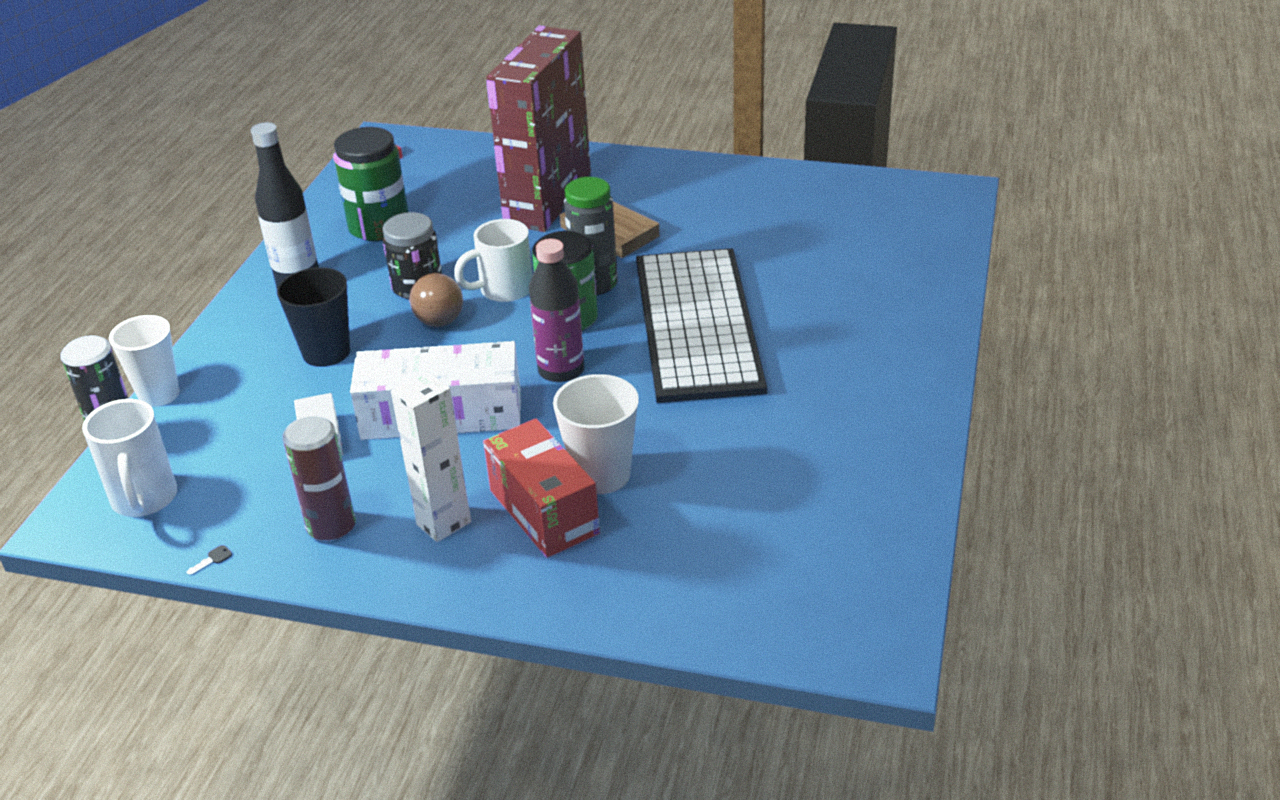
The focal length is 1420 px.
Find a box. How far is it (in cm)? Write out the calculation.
Pixel: (542, 487)
Opposite edges: (499, 434), (586, 539)
Size in pixels = sqrt((586 - 499)^2 + (539 - 434)^2) = 136 px
Actual size ≈ 14.5 cm
Depth = focal length * actual size / size in pixels = 1420 * 14.5 / 136 = 151.4 cm
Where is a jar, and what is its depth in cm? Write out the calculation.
Pixel: (410, 251)
Opposite edges: (405, 213), (417, 280)
Size in pixels = sqrt((417 - 405)^2 + (280 - 213)^2) = 68 px
Actual size ≈ 8.7 cm
Depth = focal length * actual size / size in pixels = 1420 * 8.7 / 68 = 181.7 cm
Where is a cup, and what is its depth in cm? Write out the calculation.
Pixel: (320, 321)
Opposite edges: (310, 268), (315, 366)
Size in pixels = sqrt((315 - 310)^2 + (366 - 268)^2) = 98 px
Actual size ≈ 12.0 cm
Depth = focal length * actual size / size in pixels = 1420 * 12.0 / 98 = 173.9 cm
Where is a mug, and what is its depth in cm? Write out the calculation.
Pixel: (130, 459)
Opposite edges: (111, 402), (148, 513)
Size in pixels = sqrt((148 - 111)^2 + (513 - 402)^2) = 117 px
Actual size ≈ 12.6 cm
Depth = focal length * actual size / size in pixels = 1420 * 12.6 / 117 = 152.9 cm
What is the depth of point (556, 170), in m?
1.96
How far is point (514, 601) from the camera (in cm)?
142.2
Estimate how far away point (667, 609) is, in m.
1.41
